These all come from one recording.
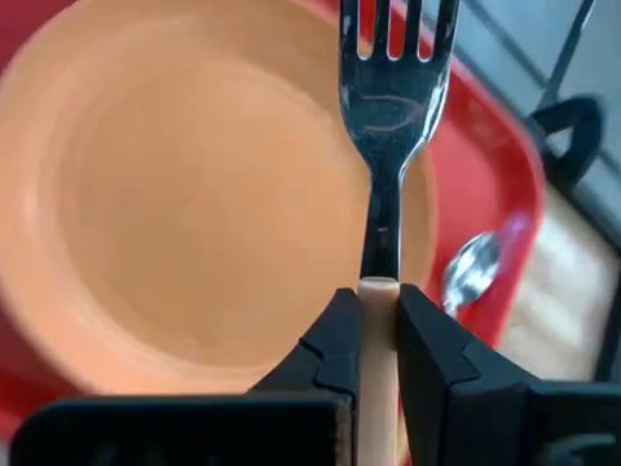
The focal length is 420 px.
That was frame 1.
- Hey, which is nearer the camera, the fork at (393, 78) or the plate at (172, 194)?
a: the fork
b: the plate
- a
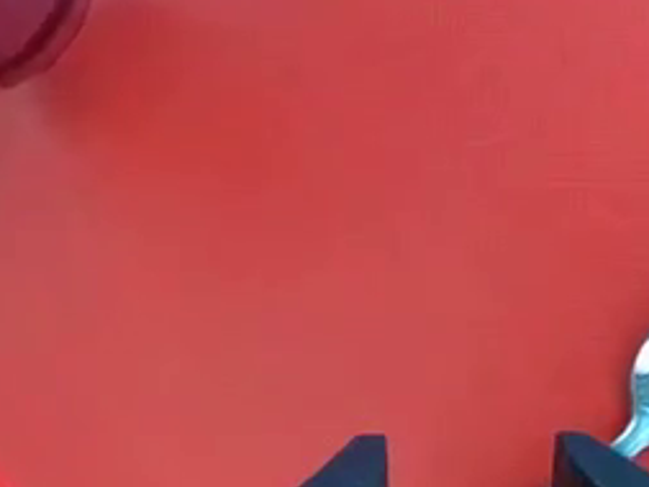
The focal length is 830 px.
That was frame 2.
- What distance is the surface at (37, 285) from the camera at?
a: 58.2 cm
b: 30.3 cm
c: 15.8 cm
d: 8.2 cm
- b
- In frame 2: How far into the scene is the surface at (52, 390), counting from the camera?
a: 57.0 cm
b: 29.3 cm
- b
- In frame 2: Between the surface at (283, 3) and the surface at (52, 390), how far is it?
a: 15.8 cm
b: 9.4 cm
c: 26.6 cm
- a
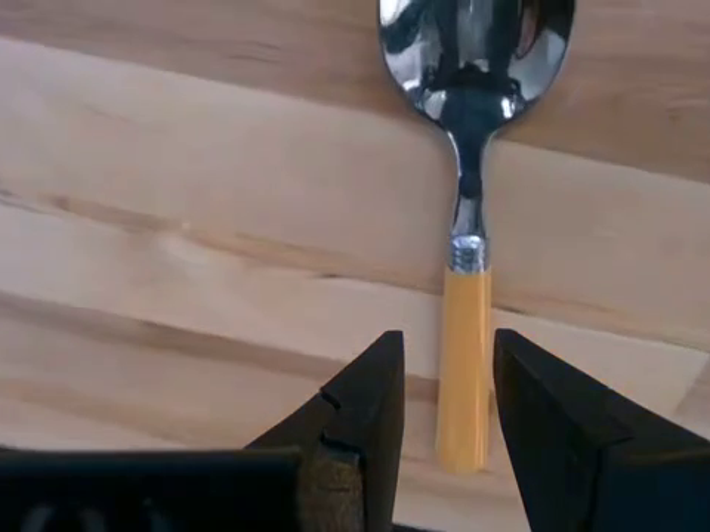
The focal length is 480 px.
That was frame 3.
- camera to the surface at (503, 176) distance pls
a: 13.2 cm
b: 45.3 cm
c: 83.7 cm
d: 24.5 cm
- a
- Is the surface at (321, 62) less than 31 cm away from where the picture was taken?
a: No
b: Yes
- b
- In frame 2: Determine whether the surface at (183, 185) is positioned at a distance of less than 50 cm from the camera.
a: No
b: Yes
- b
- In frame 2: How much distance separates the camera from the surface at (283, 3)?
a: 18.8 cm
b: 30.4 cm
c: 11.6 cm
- b
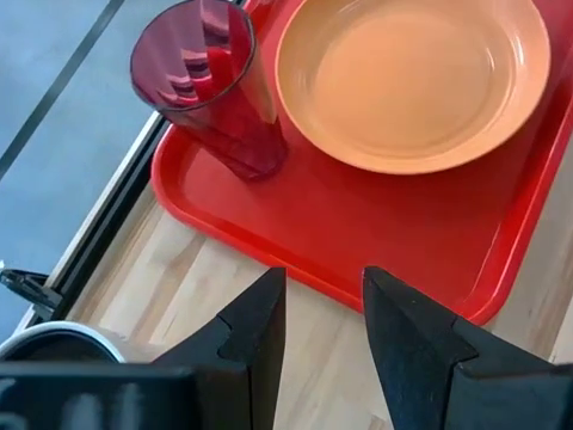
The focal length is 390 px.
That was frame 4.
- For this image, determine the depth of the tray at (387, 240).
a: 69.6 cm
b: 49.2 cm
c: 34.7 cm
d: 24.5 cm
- c
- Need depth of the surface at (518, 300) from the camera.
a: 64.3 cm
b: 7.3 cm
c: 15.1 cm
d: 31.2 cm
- d
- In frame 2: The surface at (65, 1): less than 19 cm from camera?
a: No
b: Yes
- a
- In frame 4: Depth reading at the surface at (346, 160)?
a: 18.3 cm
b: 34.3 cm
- b
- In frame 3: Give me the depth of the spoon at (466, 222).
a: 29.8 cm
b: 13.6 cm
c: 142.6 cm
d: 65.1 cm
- b
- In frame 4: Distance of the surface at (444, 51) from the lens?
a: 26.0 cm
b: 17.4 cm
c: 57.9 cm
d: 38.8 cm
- d
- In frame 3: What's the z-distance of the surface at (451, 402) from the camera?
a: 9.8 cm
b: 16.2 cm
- b
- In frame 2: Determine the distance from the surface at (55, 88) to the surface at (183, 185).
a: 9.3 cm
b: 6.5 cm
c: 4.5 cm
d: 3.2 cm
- b
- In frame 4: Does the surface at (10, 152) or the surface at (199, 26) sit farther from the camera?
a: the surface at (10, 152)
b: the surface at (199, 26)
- a
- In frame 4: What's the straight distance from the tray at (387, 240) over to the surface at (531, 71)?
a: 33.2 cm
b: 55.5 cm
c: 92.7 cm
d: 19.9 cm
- d
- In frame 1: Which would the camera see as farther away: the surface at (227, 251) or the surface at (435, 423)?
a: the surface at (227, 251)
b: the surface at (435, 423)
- a
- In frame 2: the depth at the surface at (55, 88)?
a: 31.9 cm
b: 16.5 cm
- a
